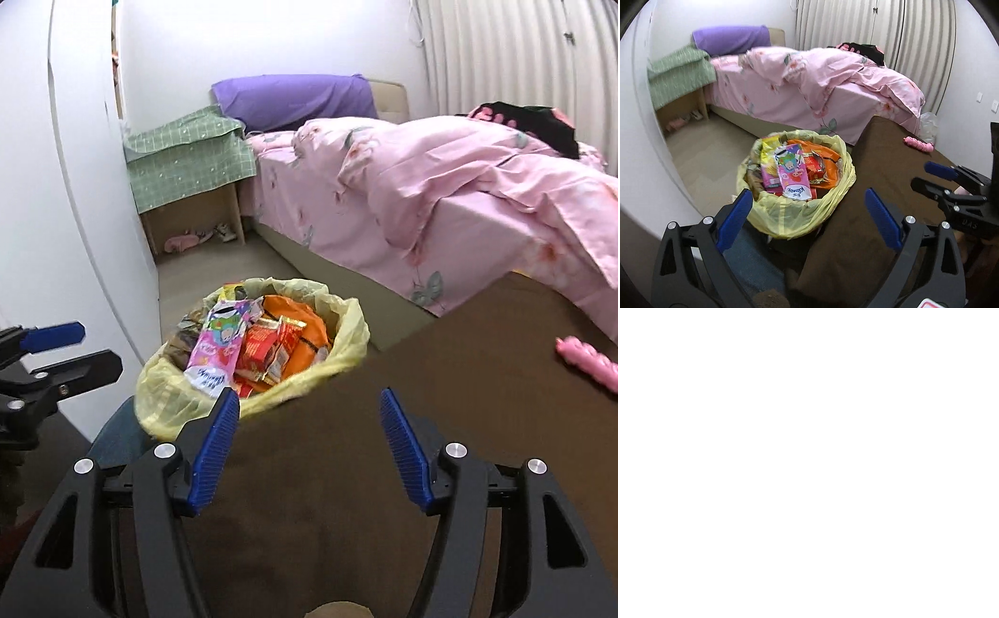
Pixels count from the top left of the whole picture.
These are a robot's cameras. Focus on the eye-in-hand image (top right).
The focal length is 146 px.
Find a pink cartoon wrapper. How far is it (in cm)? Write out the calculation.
Pixel: (792, 174)
Edge pixels: (778, 176), (806, 169)
Apparent size = √((806 − 778)² + (176 − 169)²) = 29 px
Actual size ≈ 5.3 cm
Depth = focal length × actual size / apparent size = 146 × 5.3 / 29 = 26.7 cm
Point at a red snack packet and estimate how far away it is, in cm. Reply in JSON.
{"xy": [815, 168], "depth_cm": 28.6}
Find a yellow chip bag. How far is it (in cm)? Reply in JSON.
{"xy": [768, 161], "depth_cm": 30.2}
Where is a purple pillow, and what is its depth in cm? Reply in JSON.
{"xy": [731, 39], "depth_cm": 118.9}
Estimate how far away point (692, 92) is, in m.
1.152
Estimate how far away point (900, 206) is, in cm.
22.8
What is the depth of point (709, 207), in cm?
65.3
